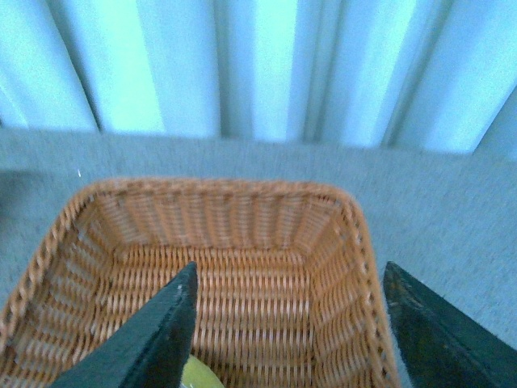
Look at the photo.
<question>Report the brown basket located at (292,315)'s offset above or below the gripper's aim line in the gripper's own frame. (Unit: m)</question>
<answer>Down by 0.138 m</answer>
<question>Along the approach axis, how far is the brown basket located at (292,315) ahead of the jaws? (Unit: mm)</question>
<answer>98 mm</answer>
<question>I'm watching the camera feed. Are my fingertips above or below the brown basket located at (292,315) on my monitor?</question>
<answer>Above</answer>
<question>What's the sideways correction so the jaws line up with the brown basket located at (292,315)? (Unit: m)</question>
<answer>Right by 0.018 m</answer>
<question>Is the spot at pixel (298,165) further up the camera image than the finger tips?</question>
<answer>Yes</answer>
